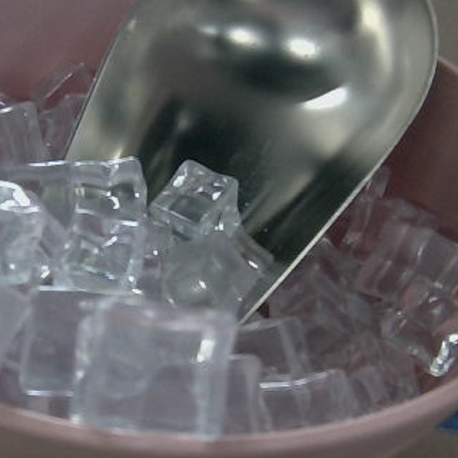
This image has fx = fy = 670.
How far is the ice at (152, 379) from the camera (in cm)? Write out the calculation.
Physical size: about 2.4 cm
Endpoints: (148, 430), (159, 303)
Size in pixels = sqrt((159 - 148)^2 + (430 - 303)^2) = 127 px
Depth = focal length * physical size / size in pixels = 670 * 2.4 / 127 = 12.7 cm
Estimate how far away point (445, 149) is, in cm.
21.0
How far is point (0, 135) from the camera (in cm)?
21.9
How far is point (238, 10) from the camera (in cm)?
21.1
